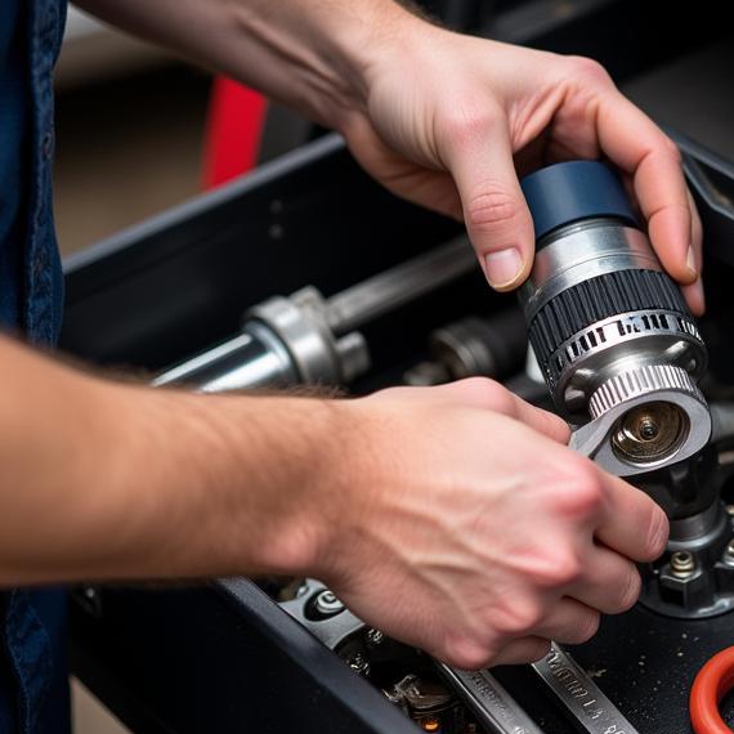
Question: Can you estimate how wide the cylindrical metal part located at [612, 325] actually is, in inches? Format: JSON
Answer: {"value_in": 2.2}

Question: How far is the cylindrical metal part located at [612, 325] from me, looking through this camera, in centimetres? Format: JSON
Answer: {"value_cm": 99.6}

